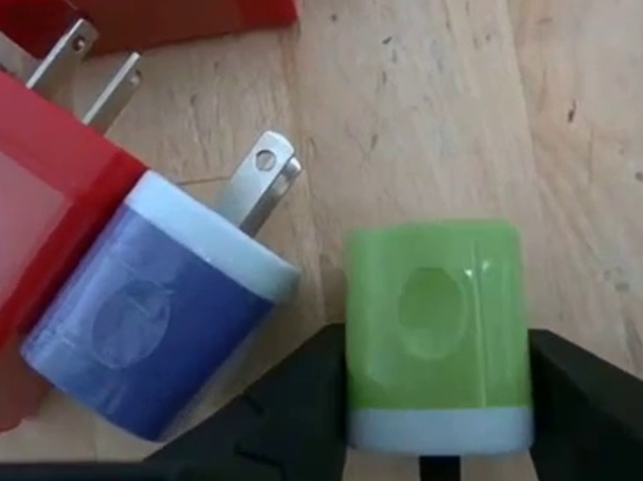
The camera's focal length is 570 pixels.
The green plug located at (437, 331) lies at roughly 8.2 centimetres from the camera.
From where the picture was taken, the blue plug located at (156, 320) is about 8.3 centimetres away.
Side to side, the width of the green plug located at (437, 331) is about 2.8 centimetres.
